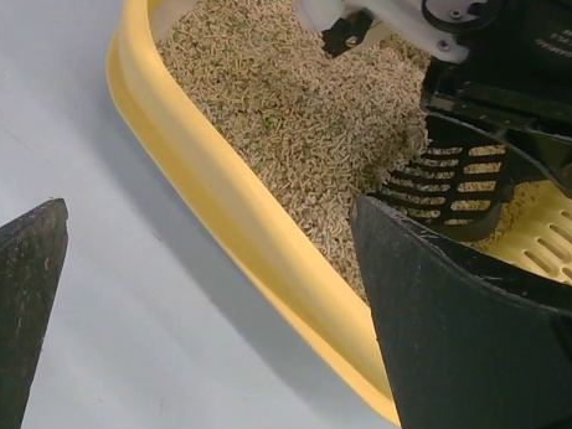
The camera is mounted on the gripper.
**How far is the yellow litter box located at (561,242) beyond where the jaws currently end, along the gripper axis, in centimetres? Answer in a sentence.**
For the fingertips to be even with the yellow litter box, the arm must advance 5.8 cm.

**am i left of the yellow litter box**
yep

